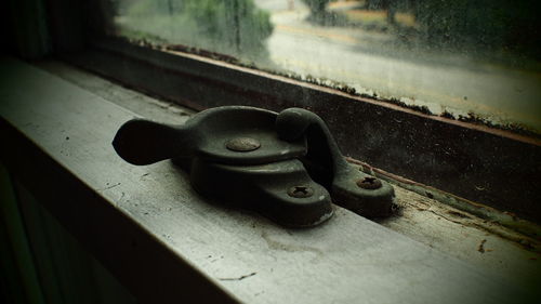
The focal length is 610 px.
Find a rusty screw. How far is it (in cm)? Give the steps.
Location: (242, 144)
Opposite edges: (225, 144), (260, 144)
Size in the image = 260 - 225 = 35 px
Physical size ~ 1.0 cm
Depth = focal length * physical size / size in the image = 610 * 1.0 / 35 = 17.4 cm
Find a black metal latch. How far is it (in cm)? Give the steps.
Location: (260, 162)
Opposite edges: (121, 128), (392, 195)
Size in the image = sqrt((392 - 121)**2 + (195 - 128)**2) = 279 px
Physical size ~ 8.0 cm
Depth = focal length * physical size / size in the image = 610 * 8.0 / 279 = 17.5 cm
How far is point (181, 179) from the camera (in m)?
0.192
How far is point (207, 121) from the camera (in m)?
0.184
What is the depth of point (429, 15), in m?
0.178
